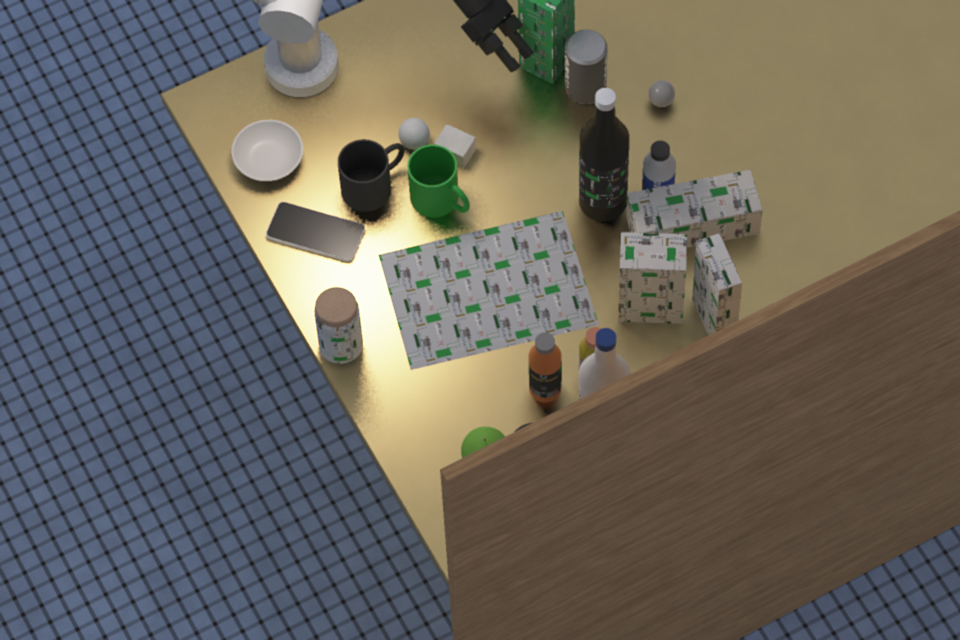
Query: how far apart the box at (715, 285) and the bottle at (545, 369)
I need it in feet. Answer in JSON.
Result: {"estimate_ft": 0.9}
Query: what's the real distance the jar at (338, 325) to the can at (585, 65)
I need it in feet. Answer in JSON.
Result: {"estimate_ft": 1.9}
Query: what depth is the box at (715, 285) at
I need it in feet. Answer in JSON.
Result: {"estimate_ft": 15.2}
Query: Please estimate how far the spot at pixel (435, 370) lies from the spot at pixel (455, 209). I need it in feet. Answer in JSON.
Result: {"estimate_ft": 0.9}
